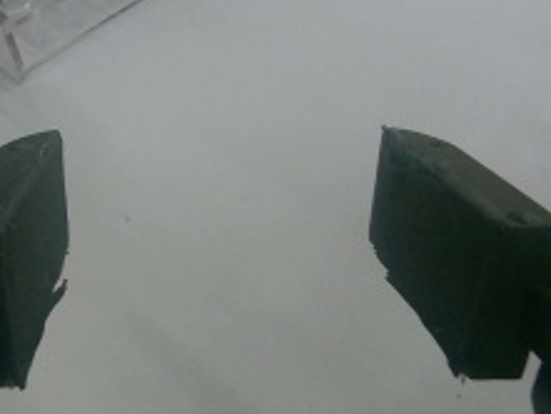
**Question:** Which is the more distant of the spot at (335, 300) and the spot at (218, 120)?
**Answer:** spot at (218, 120)

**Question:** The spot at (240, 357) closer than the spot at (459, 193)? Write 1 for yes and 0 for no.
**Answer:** 0

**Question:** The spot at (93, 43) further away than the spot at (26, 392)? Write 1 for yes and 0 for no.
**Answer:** 1

